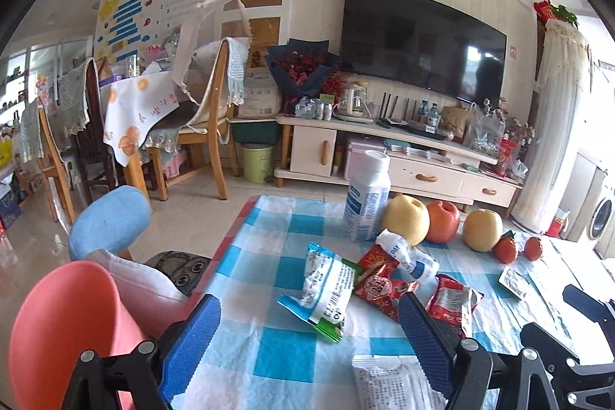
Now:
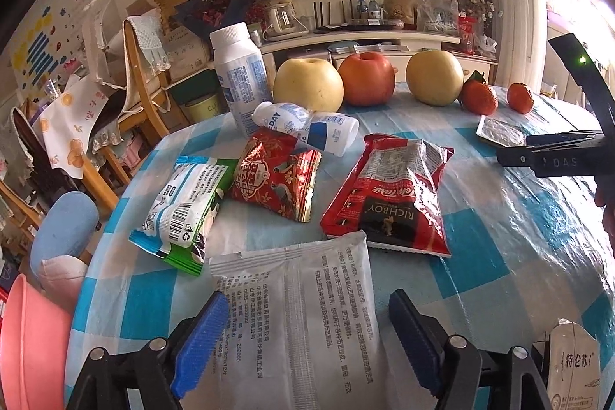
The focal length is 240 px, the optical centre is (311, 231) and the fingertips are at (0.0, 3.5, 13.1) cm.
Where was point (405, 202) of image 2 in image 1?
[458, 325]
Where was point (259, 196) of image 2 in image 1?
[380, 301]
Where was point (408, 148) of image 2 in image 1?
[463, 292]
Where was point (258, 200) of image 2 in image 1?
[378, 303]
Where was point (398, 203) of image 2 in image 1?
[454, 324]
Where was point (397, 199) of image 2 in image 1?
[454, 322]
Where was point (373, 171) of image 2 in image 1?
[443, 302]
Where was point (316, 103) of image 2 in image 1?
[412, 239]
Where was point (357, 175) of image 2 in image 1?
[433, 302]
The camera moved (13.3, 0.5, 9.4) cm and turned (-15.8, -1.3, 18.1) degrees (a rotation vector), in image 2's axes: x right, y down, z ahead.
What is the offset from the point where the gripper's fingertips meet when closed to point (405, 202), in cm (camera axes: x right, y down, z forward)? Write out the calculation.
Same point in image 1: (458, 325)
Lens distortion: too large to triangulate
Estimated depth ≈ 13.9 cm
Right of the camera ≈ 5.8 cm
Down from the camera ≈ -1.8 cm
From the fingertips = (right, down, depth) - fingertips = (5.8, -1.8, 13.9) - (0.0, 3.5, 13.1) = (5.8, -5.3, 0.8) cm
Between the fingers? no
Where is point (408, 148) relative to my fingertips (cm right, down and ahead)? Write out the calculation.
Same point in image 1: (463, 292)
Lens distortion: too large to triangulate
Estimated depth ≈ 16.2 cm
Right of the camera ≈ 7.3 cm
Down from the camera ≈ -6.2 cm
From the fingertips = (right, down, depth) - fingertips = (7.3, -6.2, 16.2) - (0.0, 3.5, 13.1) = (7.3, -9.7, 3.1) cm
Between the fingers? no
